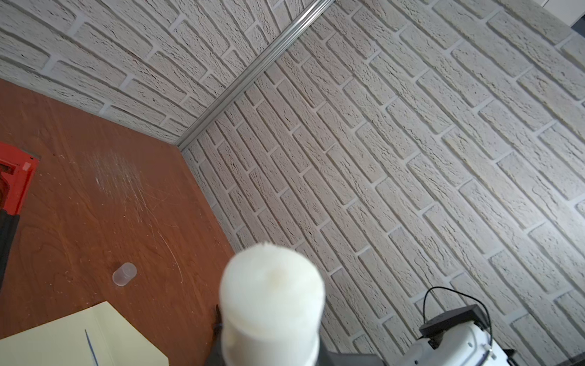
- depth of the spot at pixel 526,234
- Around 59.5 cm.
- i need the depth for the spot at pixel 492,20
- Around 65.8 cm.
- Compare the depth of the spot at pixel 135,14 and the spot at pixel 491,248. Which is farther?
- The spot at pixel 491,248.
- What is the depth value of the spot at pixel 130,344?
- Around 32.3 cm.
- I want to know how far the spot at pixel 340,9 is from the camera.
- Around 77.7 cm.
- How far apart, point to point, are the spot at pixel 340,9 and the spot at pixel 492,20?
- Around 37.3 cm.
